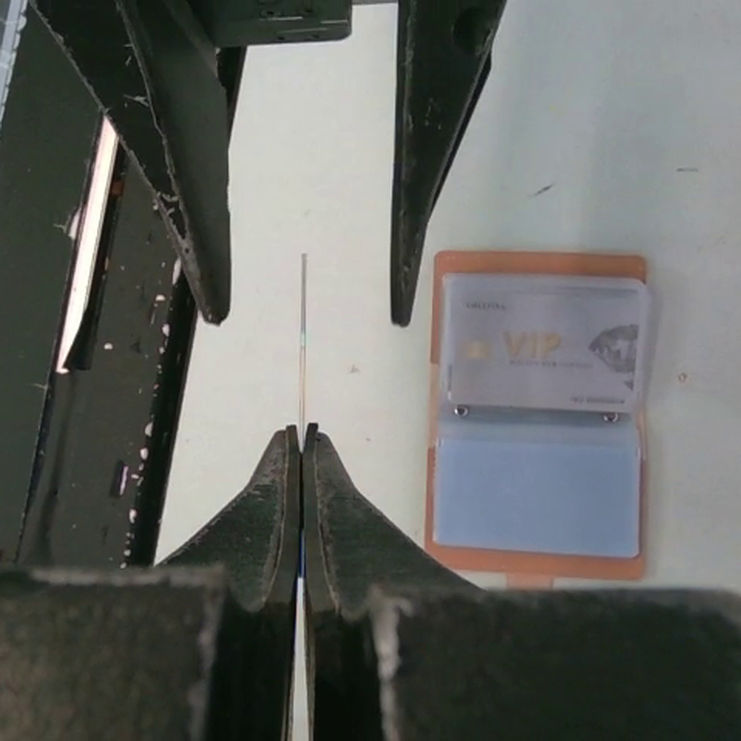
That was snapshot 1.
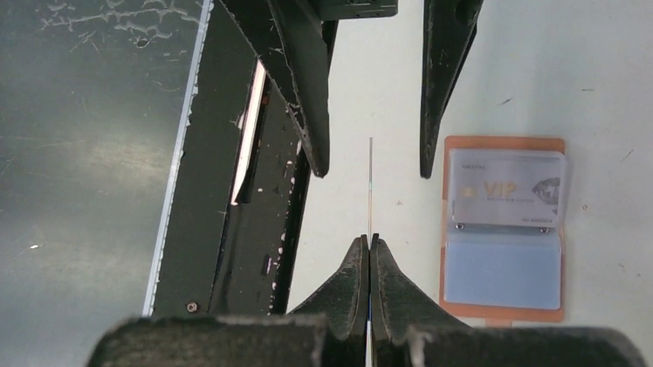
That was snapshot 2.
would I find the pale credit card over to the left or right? right
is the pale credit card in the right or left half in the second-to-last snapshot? right
